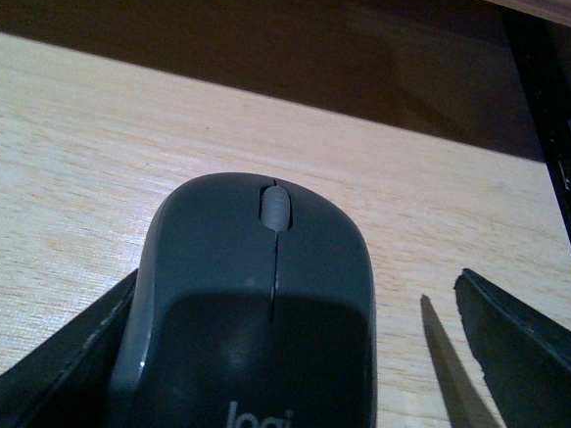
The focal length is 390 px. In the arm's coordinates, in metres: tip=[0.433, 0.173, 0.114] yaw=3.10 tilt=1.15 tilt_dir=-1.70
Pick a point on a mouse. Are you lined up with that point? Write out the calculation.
Mouse: pixel (251, 330)
Where the gripper would land, going straight down: (298, 284)
Gap right in the image ≈ -0.014 m
Gap up in the image ≈ -0.018 m
Image right, in the arm's axes = (cos(yaw), sin(yaw)) = (cos(3.10), sin(3.10)) = (-0.999, 0.042)
Image up, in the arm's axes = (-sin(yaw), cos(yaw)) = (-0.042, -0.999)
Move = gap right * image right + gap up * image up = -0.014 * (-0.999, 0.042) + (-0.018) * (-0.042, -0.999) = (0.015, 0.017) m
New position = tip + move = (0.433, 0.173) + (0.015, 0.017) = (0.448, 0.190) m
Length of the move = sqrt(0.015^2 + 0.017^2) = 0.023 m
Lined up (within 0.02 m)? 0.023 >= 0.02, so no
